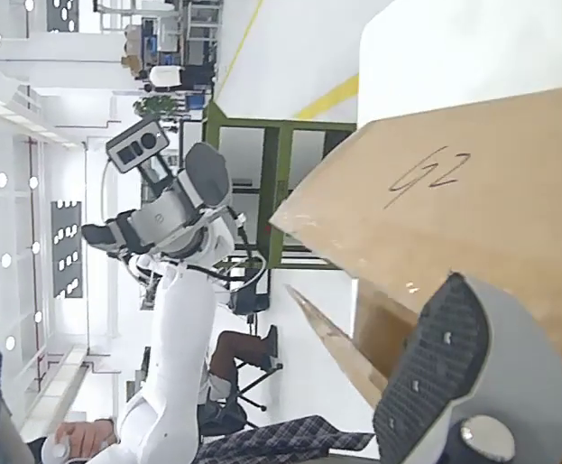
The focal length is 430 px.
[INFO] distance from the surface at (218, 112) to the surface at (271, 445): 1.32 m
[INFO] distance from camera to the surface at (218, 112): 1.78 m
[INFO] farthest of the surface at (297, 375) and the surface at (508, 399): the surface at (297, 375)
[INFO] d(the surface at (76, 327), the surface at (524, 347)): 7.34 m
